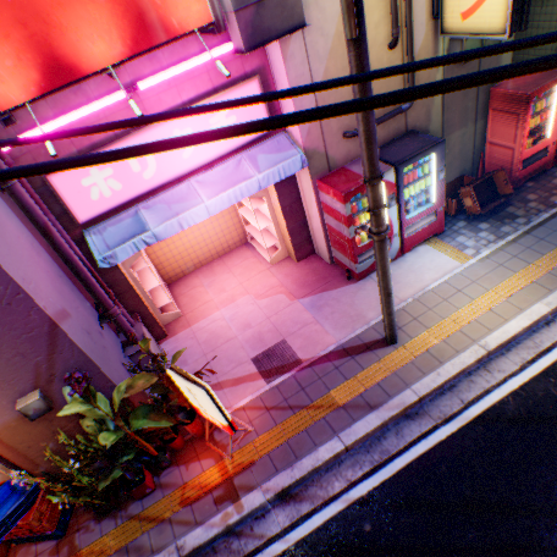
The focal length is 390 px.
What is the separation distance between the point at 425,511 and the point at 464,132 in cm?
767

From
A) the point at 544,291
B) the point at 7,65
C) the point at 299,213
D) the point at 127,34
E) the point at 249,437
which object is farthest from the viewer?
the point at 299,213

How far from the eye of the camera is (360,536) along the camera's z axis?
490cm

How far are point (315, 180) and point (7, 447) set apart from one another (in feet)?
22.2

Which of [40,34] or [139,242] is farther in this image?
[139,242]

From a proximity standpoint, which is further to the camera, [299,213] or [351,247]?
[299,213]

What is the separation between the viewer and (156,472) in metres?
6.14

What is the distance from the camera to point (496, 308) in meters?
6.82

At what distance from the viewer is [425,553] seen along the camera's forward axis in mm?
4585

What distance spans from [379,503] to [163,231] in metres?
5.30

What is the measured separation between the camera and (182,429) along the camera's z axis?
261 inches

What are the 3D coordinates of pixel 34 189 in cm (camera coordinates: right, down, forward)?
(-375, -134, 607)

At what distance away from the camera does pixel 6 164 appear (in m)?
5.40

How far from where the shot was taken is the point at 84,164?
4.57 feet

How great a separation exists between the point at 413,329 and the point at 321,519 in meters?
3.50

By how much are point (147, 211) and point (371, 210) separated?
3814 mm

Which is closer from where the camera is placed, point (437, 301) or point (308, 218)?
point (437, 301)

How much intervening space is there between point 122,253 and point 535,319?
6.89 m

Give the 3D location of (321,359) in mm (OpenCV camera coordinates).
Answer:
(779, 1488, 6980)

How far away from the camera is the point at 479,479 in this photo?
506cm

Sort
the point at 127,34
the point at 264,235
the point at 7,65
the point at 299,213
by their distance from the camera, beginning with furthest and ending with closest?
the point at 264,235 > the point at 299,213 > the point at 127,34 > the point at 7,65

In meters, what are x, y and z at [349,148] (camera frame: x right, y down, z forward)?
(1.36, -2.46, 7.71)

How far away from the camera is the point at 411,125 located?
26.6 ft
